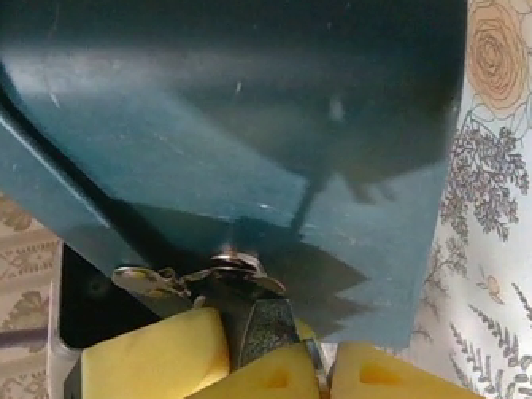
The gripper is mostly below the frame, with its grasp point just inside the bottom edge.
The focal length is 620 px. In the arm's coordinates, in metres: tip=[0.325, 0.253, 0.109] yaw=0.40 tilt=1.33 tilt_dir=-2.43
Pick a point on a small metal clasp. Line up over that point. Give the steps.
Small metal clasp: at (192, 277)
Going straight down, the gripper lands: right of the picture
Gap right in the picture ≈ -0.041 m
Gap up in the picture ≈ -0.022 m
Picture right, in the arm's axes = (cos(yaw), sin(yaw)) = (cos(0.40), sin(0.40)) = (0.921, 0.389)
Picture up, in the arm's axes = (-sin(yaw), cos(yaw)) = (-0.389, 0.921)
Move = gap right × picture right + gap up × picture up = -0.041 × (0.921, 0.389) + (-0.022) × (-0.389, 0.921) = (-0.029, -0.036) m
Goal = tip + move = (0.325, 0.253) + (-0.029, -0.036) = (0.296, 0.217) m
Distance to move = √((-0.029)² + (-0.036)²) = 0.046 m
Already lined up (within 0.02 m)? 0.046 ≥ 0.02, so no
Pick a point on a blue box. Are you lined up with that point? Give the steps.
Blue box: at (232, 3)
Going straight down, the gripper lands: right of the picture
Gap right in the picture ≈ -0.023 m
Gap up in the picture ≈ 0.051 m
Picture right, in the arm's axes = (cos(yaw), sin(yaw)) = (cos(0.40), sin(0.40)) = (0.921, 0.389)
Picture up, in the arm's axes = (-sin(yaw), cos(yaw)) = (-0.389, 0.921)
Move = gap right × picture right + gap up × picture up = -0.023 × (0.921, 0.389) + 0.051 × (-0.389, 0.921) = (-0.041, 0.038) m
Goal = tip + move = (0.325, 0.253) + (-0.041, 0.038) = (0.284, 0.291) m
Distance to move = √((-0.041)² + 0.038²) = 0.056 m
Lined up (within 0.02 m)? 0.056 ≥ 0.02, so no
